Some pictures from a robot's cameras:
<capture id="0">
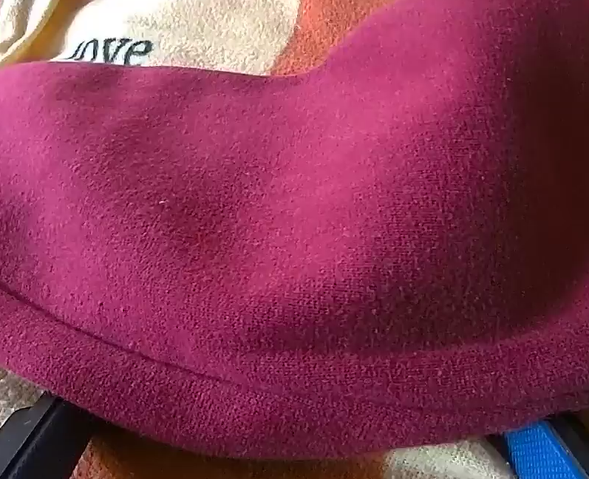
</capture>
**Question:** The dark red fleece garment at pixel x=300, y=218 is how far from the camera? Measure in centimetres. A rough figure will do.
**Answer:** 9

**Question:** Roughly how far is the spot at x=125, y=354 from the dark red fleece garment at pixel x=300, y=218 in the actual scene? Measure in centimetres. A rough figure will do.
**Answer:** 5

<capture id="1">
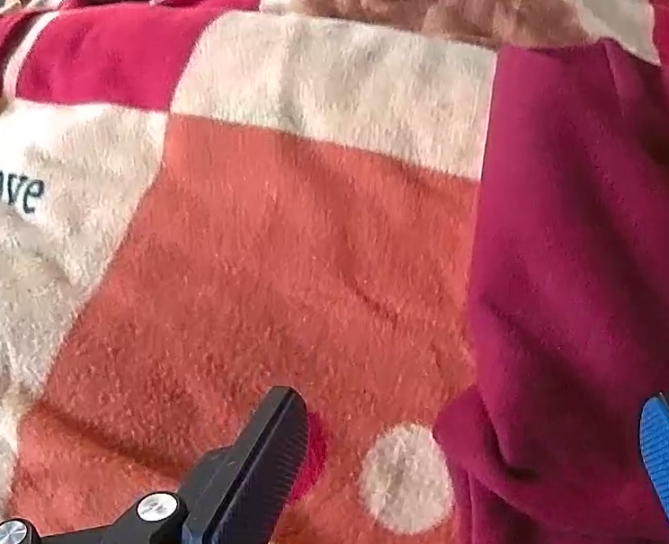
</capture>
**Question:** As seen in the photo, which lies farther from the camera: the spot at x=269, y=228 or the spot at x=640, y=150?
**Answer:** spot at x=269, y=228

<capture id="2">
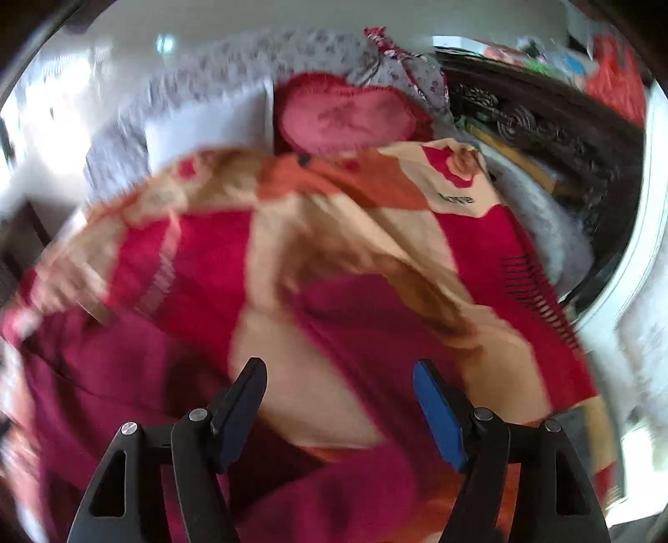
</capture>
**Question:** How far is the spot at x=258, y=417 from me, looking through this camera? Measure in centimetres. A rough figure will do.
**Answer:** 16

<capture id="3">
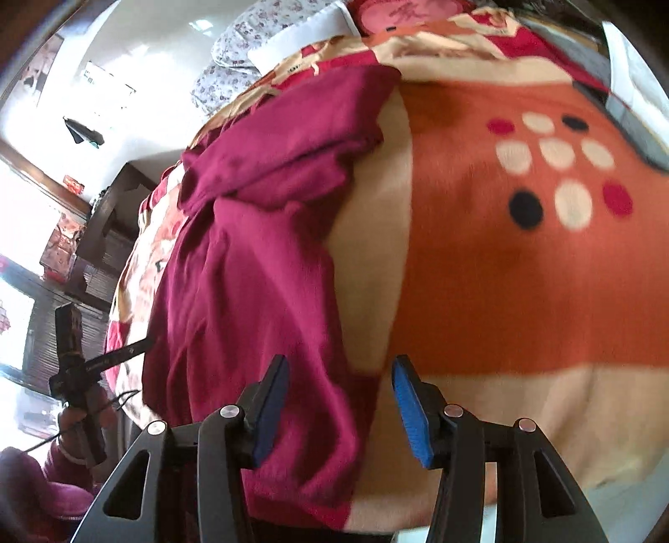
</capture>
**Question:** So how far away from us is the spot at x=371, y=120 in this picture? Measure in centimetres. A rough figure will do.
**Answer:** 20

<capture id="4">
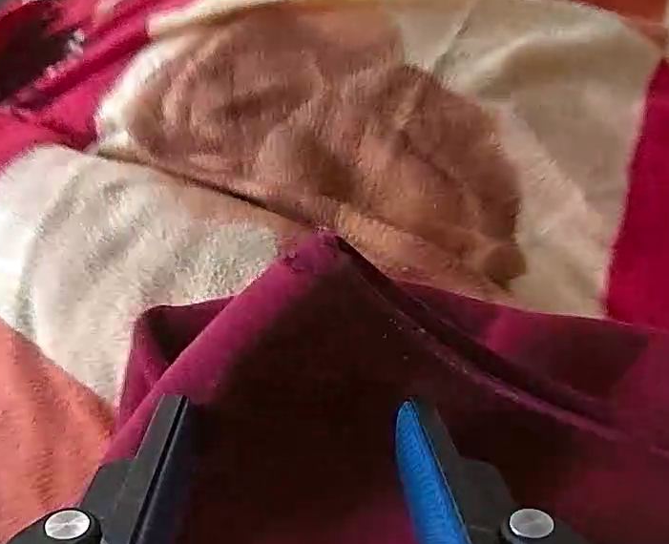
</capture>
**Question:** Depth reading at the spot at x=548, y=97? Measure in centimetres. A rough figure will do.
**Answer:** 25

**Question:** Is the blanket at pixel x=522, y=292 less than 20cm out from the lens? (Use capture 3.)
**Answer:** Yes

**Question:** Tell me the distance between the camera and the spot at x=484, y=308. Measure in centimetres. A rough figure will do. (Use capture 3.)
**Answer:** 13

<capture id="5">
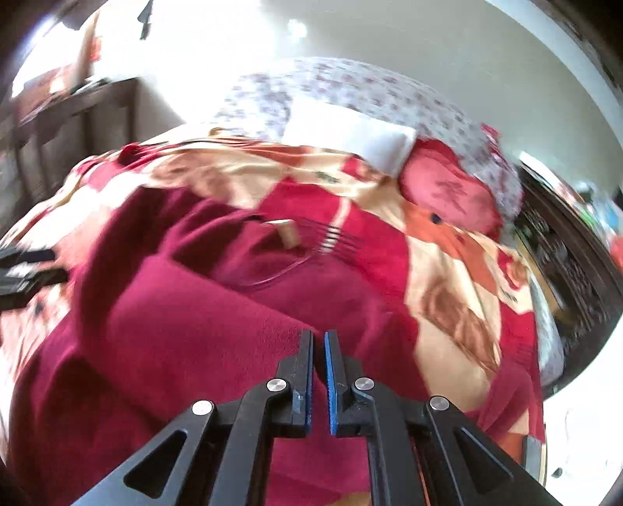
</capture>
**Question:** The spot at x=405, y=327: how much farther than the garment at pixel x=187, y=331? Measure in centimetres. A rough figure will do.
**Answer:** 8

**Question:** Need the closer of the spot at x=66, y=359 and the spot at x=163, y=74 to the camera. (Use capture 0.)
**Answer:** spot at x=66, y=359

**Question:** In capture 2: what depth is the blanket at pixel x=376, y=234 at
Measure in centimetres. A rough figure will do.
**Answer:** 29

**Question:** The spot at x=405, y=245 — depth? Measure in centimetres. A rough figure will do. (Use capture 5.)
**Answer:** 38

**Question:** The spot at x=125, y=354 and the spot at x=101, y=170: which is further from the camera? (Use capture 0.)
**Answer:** spot at x=101, y=170

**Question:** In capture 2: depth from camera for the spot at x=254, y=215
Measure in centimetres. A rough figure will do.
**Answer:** 31

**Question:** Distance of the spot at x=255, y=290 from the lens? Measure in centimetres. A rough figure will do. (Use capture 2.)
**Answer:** 25

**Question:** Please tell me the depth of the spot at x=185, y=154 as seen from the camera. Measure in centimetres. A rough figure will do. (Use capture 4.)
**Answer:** 26

